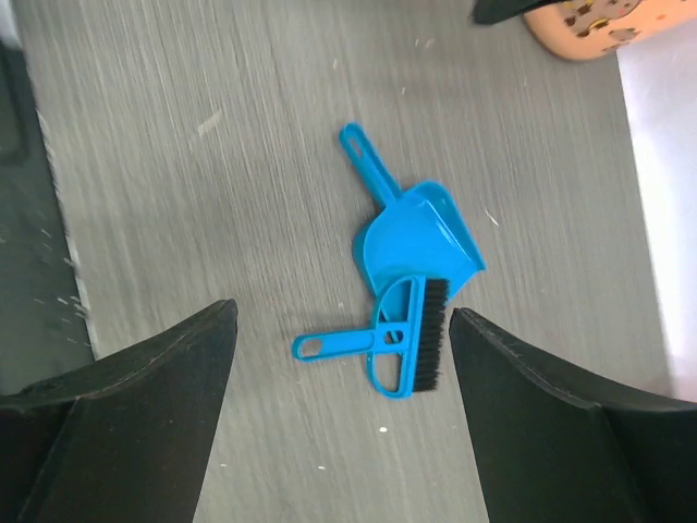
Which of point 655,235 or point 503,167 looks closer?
point 503,167

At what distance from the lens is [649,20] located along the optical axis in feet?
1.443

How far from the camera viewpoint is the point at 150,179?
278 millimetres

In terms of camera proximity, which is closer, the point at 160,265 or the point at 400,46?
the point at 160,265

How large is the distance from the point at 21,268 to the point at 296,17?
0.265 meters

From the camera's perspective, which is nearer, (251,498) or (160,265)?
(160,265)

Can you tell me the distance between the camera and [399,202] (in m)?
0.368

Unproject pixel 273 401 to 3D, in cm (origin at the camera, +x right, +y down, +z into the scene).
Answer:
(-5.6, 10.3, 31.3)

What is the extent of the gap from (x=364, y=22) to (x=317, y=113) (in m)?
0.103

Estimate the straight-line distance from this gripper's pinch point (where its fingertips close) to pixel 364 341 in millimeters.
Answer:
198

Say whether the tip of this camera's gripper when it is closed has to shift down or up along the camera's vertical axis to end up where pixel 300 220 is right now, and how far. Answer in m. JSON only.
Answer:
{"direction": "up", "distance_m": 0.049}

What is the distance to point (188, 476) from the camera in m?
0.107

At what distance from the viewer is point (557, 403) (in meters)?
0.073

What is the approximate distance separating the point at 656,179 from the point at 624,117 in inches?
4.10

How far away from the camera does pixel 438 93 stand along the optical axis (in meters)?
0.414

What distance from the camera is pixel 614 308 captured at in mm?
553

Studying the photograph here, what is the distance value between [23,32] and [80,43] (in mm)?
27

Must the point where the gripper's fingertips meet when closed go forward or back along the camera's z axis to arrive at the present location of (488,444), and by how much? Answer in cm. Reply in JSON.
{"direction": "back", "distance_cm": 4.0}

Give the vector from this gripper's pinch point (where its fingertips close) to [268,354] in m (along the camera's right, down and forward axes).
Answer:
(-0.057, 0.051, 0.164)

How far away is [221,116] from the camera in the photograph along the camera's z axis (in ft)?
0.998

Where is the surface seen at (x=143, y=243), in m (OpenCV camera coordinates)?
(-0.134, -0.011, 0.274)

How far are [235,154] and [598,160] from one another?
0.478 m

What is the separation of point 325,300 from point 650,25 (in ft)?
1.486

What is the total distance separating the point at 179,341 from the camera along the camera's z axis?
0.339 ft

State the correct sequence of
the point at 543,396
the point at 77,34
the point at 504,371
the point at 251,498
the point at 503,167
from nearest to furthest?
the point at 543,396 < the point at 504,371 < the point at 77,34 < the point at 251,498 < the point at 503,167

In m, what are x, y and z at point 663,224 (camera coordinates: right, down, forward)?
(0.459, -0.053, 0.617)

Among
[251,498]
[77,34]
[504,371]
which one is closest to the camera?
[504,371]
